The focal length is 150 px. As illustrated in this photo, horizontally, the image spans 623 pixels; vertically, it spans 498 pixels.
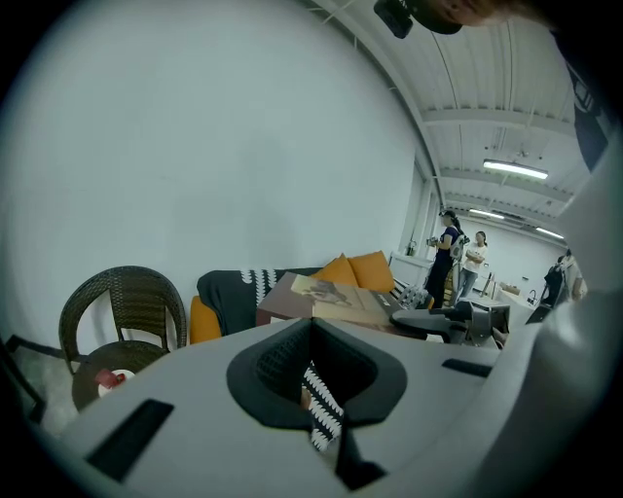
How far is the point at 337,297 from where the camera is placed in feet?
0.824

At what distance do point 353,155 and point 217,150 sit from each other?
3.072ft

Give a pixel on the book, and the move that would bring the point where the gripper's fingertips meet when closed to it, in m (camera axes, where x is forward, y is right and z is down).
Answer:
(320, 298), offset (0.126, 0.006, 0.034)

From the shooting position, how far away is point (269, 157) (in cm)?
65.6

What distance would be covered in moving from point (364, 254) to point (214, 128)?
4.827ft

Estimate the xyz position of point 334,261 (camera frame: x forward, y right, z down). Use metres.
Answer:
(1.002, 0.150, 0.108)

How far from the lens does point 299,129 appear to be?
707 mm

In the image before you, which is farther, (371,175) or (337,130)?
(371,175)

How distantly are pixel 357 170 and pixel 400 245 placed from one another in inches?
65.56

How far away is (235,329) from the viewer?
59.3 cm

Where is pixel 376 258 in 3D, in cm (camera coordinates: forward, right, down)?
(134.2, 60.8, 12.2)

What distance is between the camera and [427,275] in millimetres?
1984

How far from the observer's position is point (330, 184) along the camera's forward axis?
94.0cm

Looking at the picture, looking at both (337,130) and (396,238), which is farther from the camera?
(396,238)

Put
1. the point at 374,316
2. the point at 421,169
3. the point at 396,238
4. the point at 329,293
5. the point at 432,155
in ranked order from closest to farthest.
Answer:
the point at 374,316 → the point at 329,293 → the point at 396,238 → the point at 432,155 → the point at 421,169

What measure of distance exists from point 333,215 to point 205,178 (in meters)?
0.789

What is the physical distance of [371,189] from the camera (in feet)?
4.149

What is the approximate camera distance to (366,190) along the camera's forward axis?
121.7 cm
